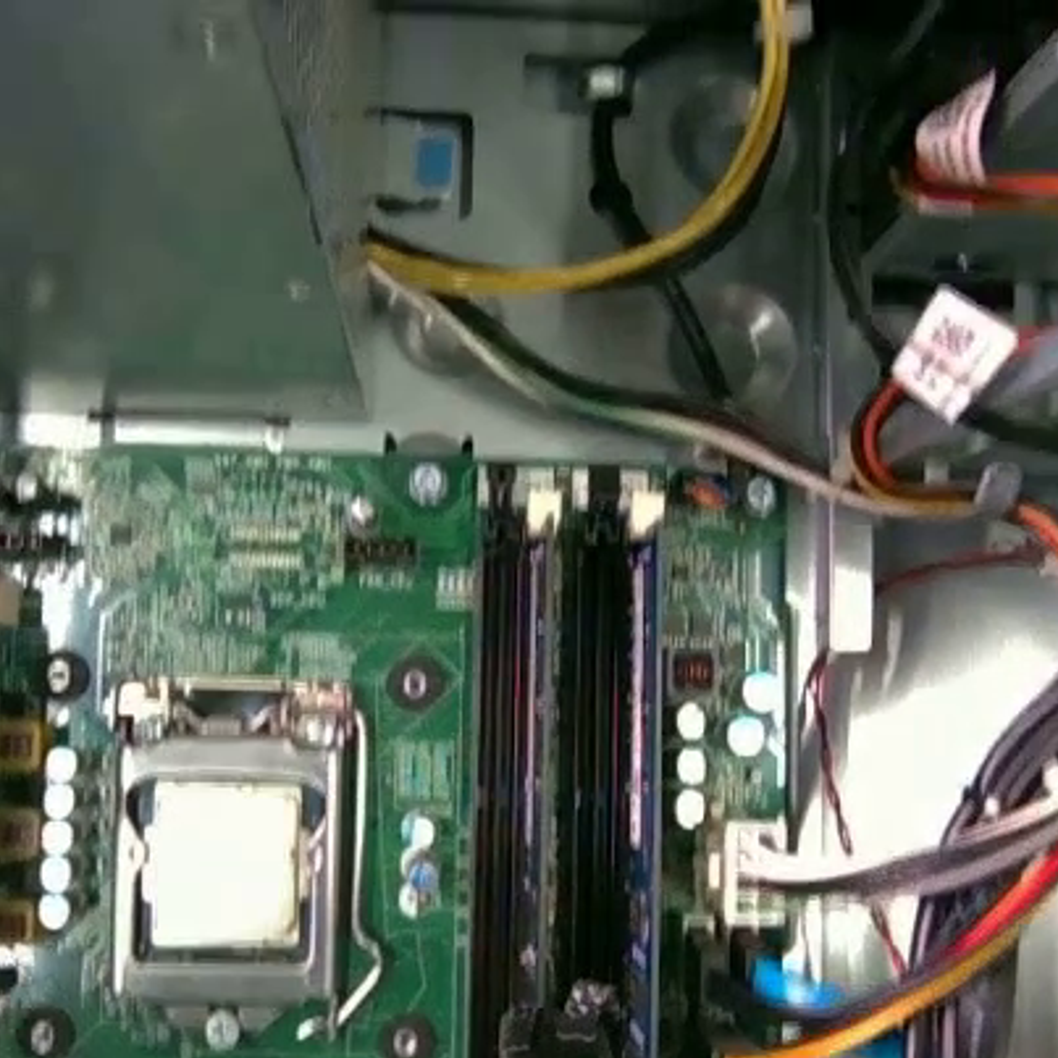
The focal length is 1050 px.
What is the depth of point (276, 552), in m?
0.225
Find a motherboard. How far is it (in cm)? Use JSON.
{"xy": [140, 807], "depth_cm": 21.5}
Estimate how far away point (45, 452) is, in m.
0.223
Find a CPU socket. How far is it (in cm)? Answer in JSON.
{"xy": [234, 762], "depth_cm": 21.6}
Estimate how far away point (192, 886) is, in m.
0.213
